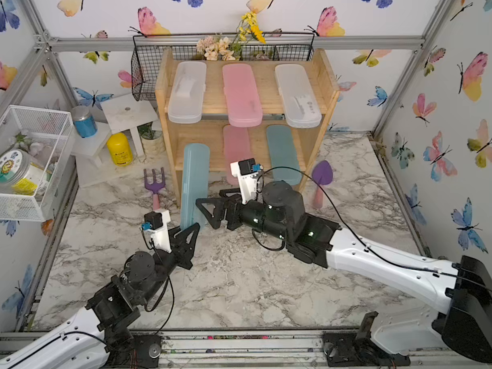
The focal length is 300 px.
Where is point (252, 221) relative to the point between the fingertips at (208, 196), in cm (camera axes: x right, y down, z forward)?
9.3, 4.1, -8.8
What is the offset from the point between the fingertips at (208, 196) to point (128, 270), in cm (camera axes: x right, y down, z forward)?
-14.3, 11.8, -15.4
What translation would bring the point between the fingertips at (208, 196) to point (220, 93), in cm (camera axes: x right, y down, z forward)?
2.8, -24.3, 0.0
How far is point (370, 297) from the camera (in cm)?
83.9
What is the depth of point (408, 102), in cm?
108.3
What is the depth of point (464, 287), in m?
0.474
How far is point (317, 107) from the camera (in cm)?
66.8
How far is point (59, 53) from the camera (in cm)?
99.4
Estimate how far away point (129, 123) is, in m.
0.957
